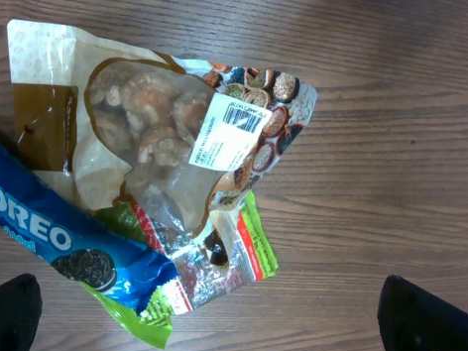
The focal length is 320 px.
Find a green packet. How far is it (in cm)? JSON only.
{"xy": [254, 266], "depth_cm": 30.3}
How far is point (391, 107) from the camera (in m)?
0.308
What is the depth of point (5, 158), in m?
0.243
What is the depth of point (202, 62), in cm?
21.3
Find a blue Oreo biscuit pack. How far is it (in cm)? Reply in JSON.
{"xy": [101, 259], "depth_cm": 22.9}
